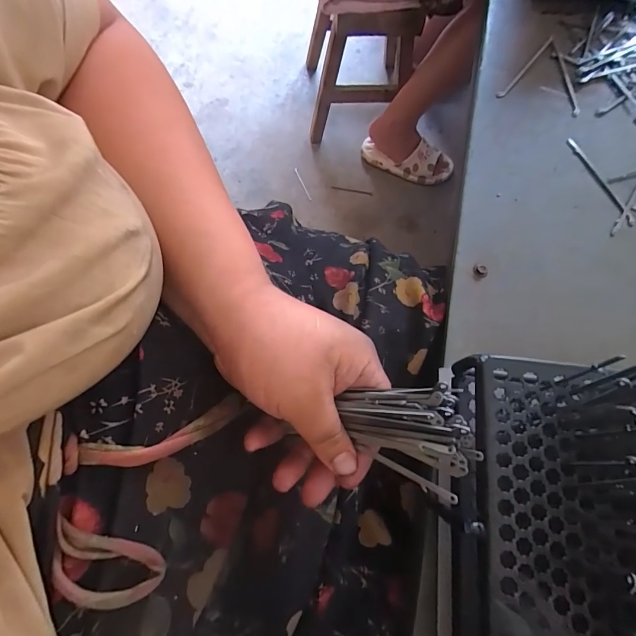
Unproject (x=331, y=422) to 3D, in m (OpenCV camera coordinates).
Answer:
(0.007, 0.055, 0.199)

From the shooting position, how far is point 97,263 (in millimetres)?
145

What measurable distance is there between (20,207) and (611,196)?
0.485 m

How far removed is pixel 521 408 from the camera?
0.217 metres

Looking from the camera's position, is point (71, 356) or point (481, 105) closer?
point (71, 356)

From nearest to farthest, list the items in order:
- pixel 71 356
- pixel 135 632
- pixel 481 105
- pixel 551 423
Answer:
pixel 71 356 → pixel 135 632 → pixel 551 423 → pixel 481 105

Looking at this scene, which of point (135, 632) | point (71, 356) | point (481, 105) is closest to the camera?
point (71, 356)

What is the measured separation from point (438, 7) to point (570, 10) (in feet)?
1.189

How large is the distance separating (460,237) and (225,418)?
274mm

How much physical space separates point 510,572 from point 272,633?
6.07 inches

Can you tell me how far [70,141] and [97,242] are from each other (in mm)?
44

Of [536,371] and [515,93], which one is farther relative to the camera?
[515,93]

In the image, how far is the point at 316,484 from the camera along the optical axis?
0.219 metres

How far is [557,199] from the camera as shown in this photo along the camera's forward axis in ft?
1.258

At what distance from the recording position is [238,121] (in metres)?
1.016

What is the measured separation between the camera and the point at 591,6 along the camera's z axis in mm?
461

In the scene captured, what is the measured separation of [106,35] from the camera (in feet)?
0.747

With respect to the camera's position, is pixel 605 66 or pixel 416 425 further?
pixel 605 66

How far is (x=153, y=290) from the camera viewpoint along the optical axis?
18.3 cm

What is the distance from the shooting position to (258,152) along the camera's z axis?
1.008 m

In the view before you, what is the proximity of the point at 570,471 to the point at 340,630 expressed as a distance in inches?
8.88

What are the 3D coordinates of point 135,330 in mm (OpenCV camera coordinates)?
(-85, 6, 176)

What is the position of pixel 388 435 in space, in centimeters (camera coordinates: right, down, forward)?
(3.8, 6.3, 20.3)
